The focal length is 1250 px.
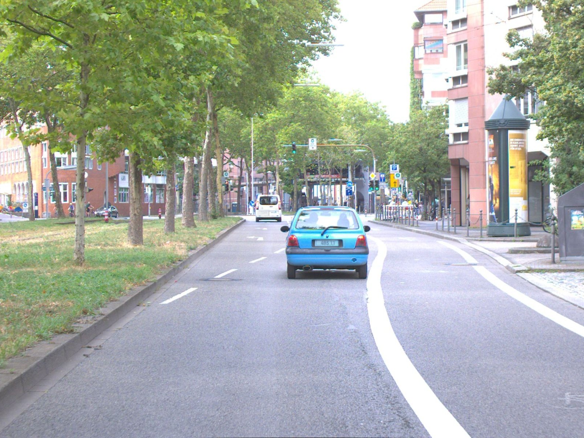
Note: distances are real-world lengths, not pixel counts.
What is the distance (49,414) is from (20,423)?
15.7 inches

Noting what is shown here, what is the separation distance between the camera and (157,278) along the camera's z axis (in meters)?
20.7

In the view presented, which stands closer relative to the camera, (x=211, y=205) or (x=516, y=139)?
(x=516, y=139)

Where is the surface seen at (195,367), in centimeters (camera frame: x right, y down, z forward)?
(-87, 133, 1126)

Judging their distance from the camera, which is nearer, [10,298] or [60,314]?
[60,314]

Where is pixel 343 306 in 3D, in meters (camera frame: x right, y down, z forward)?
(0.74, 1.24, 17.89)

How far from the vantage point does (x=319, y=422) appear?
28.2ft

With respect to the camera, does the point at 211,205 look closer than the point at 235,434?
No

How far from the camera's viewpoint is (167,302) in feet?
60.5

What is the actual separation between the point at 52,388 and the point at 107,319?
3906 mm

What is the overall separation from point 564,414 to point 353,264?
46.6 ft

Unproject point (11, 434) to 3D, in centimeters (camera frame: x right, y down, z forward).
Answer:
(-182, 138, 812)

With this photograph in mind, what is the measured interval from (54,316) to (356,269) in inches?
430

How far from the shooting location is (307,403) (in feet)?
30.8

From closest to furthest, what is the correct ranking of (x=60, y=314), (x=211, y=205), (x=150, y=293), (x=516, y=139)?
(x=60, y=314), (x=150, y=293), (x=516, y=139), (x=211, y=205)

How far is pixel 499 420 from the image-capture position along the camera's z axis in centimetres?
869

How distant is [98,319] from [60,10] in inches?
328

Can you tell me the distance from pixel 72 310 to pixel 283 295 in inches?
234

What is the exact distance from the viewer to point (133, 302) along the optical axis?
16.6 m

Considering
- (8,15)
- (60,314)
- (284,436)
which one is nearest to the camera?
(284,436)

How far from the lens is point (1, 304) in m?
15.1

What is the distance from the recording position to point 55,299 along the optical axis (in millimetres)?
15638

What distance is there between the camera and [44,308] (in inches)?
574
